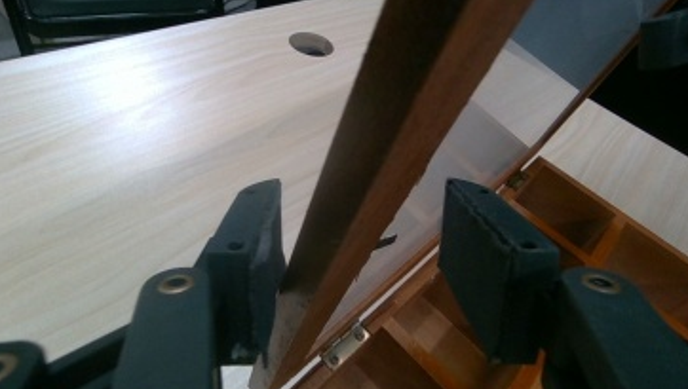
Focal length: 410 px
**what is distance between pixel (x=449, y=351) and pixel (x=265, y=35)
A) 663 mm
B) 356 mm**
B)

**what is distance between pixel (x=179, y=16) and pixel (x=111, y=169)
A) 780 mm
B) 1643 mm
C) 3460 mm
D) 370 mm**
A)

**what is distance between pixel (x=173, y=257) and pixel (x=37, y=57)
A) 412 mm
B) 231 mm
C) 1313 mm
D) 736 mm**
B)

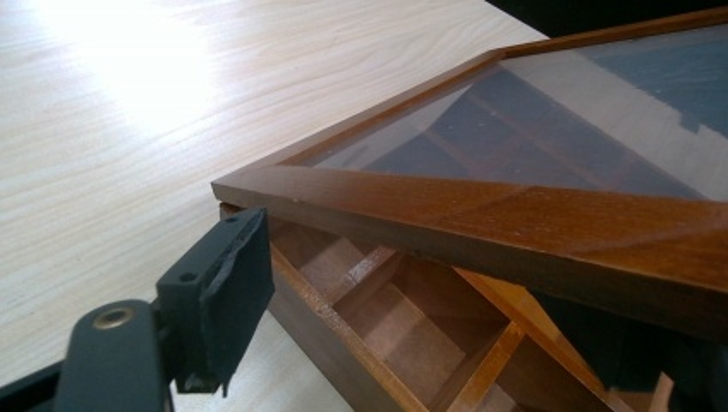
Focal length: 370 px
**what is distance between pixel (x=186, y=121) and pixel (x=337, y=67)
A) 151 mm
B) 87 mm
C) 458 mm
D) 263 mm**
A)

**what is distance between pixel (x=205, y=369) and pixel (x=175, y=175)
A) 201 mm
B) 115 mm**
A)

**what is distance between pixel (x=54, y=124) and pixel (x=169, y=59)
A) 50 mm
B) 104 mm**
B)

